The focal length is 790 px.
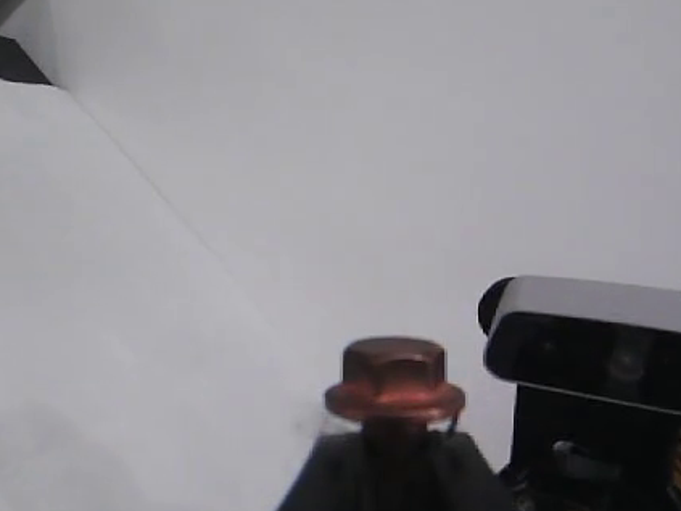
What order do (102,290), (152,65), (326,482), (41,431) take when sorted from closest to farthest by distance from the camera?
(326,482)
(41,431)
(102,290)
(152,65)

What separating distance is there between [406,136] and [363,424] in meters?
0.602

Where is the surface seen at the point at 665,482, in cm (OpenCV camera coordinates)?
(8.9, 6.2, 21.3)

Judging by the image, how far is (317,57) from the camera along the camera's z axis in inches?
27.88

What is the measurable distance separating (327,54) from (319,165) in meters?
0.097

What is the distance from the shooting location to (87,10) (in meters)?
0.773

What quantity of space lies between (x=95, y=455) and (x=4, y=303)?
0.365ft

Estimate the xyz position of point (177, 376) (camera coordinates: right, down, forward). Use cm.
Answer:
(-11.8, 8.8, 58.8)

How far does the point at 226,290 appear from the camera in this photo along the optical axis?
2.478 feet

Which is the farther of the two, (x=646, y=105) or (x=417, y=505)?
(x=646, y=105)

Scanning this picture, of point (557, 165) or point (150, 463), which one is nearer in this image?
point (150, 463)

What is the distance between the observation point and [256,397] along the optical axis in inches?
25.75

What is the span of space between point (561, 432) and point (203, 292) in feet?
1.706

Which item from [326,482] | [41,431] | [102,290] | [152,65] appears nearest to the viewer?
[326,482]

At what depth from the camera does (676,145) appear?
625 millimetres

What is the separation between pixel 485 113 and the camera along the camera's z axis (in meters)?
0.668

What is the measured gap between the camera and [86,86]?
2.569 ft

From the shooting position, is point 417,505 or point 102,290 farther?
point 102,290

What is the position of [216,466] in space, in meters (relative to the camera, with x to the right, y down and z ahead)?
(-0.084, 0.143, 0.545)

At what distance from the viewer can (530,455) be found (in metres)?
0.234

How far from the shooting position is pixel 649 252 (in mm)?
641

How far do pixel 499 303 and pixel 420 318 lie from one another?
0.465m

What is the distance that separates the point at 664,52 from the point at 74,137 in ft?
1.680
